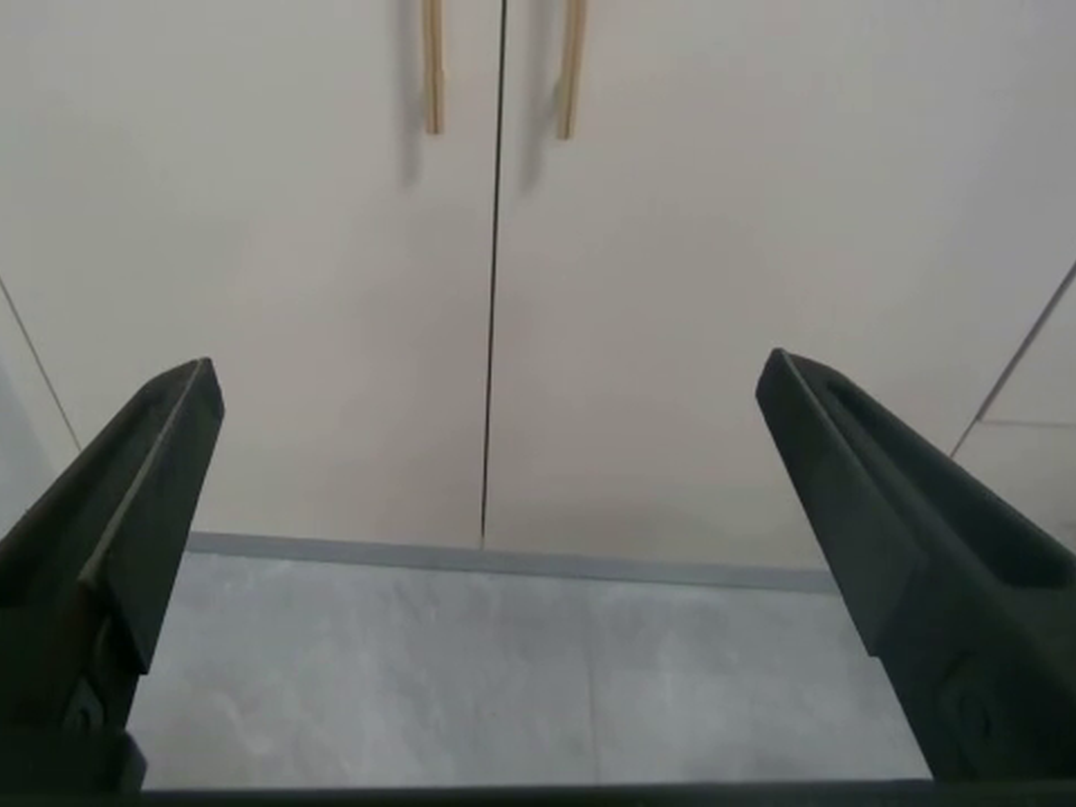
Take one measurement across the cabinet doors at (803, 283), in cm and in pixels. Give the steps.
True size: about 36.4 cm
Endpoints: (501, 283), (1056, 283)
Size in the image = 1056 - 501 = 555 px
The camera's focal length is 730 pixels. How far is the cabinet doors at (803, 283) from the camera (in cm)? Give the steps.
Distance = focal length * true size / size in the image = 730 * 36.4 / 555 = 47.9 cm
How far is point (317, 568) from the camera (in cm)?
82.1
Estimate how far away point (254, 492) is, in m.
0.681
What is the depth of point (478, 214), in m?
0.468
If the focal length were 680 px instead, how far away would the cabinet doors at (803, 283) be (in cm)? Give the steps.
Distance = focal length * true size / size in the image = 680 * 36.4 / 555 = 44.6 cm
